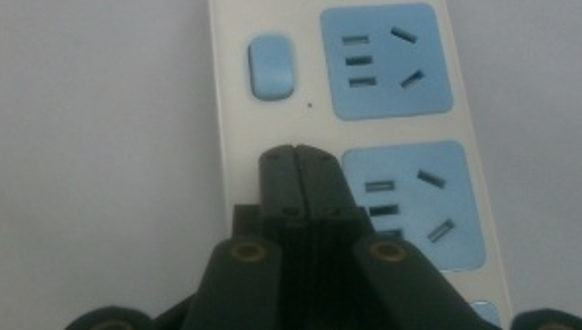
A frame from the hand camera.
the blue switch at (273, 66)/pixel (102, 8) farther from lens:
Pixel (102, 8).
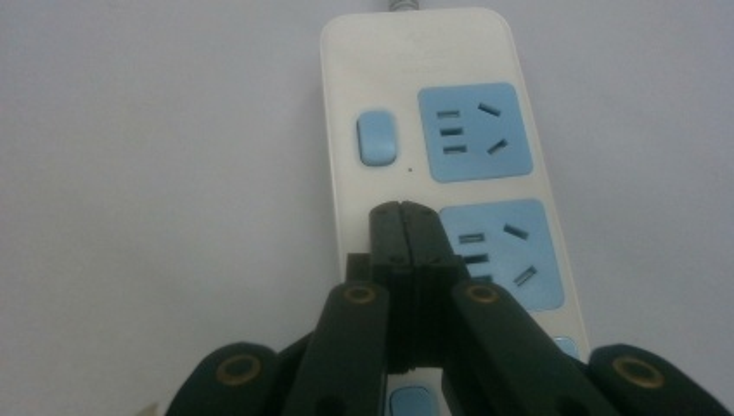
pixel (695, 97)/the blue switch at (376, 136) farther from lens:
Pixel (695, 97).
